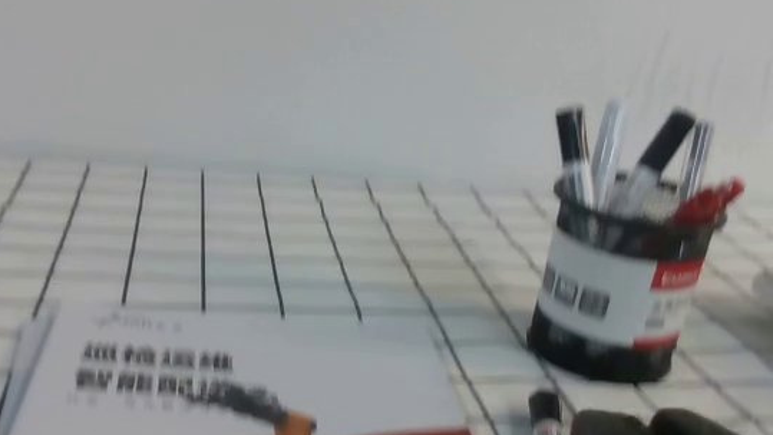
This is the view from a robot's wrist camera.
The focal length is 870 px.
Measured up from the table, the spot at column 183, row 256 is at zero centimetres.
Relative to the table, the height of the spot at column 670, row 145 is twelve centimetres.
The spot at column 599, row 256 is seven centimetres above the table.
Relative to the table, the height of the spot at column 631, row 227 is nine centimetres.
